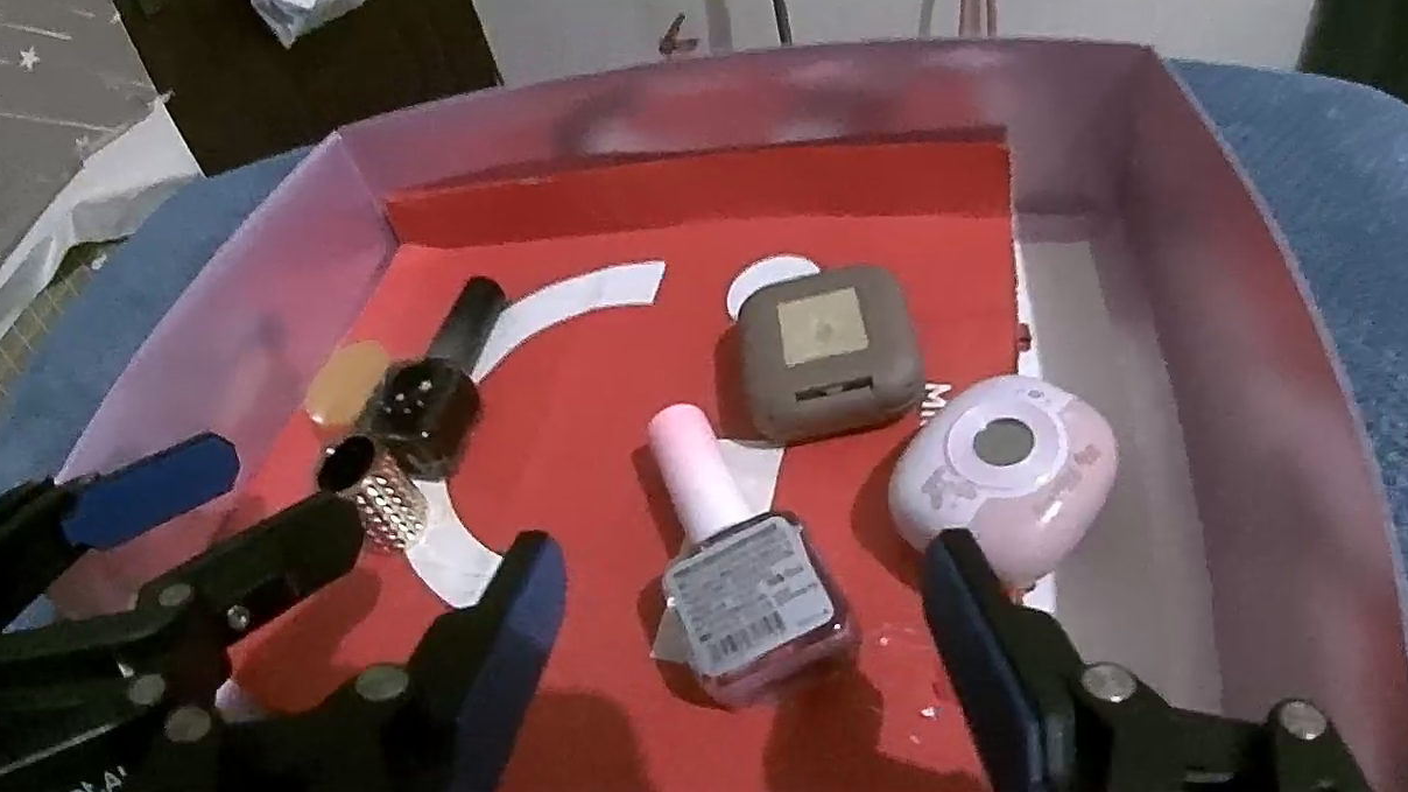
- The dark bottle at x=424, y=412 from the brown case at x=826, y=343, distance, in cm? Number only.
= 12.0
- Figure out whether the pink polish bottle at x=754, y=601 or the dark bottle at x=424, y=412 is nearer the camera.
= pink polish bottle
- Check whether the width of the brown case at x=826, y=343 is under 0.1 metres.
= yes
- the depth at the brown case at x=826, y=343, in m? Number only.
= 0.186
